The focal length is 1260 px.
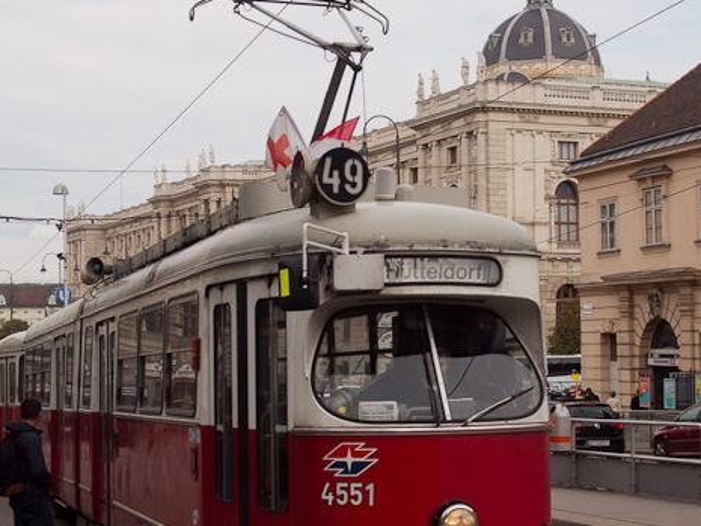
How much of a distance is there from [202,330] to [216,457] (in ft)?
3.06

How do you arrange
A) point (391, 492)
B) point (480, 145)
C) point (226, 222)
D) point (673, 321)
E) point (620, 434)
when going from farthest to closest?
point (480, 145) > point (673, 321) > point (620, 434) > point (226, 222) > point (391, 492)

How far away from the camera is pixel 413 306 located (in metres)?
7.56

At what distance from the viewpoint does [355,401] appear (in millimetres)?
7399

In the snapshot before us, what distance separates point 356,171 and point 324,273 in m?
0.73

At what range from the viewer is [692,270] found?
39.5m

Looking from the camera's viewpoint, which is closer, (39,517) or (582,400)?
(39,517)

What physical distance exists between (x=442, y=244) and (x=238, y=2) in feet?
24.6

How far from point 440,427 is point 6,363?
61.9 ft

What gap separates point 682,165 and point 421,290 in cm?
3428

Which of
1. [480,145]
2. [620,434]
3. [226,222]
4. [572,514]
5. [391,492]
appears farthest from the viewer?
[480,145]

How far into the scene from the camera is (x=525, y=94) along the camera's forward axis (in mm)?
79125

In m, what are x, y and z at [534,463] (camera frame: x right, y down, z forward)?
(1.11, 1.21, 7.56)

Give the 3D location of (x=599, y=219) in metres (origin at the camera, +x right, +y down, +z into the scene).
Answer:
(8.74, -1.54, 44.21)

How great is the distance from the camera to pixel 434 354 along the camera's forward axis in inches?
295

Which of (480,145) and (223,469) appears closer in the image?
(223,469)

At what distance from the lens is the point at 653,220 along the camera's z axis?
137ft

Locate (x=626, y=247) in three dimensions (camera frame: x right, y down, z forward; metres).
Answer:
(9.43, -0.52, 42.96)

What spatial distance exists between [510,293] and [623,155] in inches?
1424

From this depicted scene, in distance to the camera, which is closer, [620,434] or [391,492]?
[391,492]

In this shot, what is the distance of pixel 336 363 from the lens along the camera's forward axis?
7468 millimetres

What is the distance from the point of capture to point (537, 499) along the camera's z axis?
24.8 feet

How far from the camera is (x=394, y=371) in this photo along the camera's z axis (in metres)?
7.41
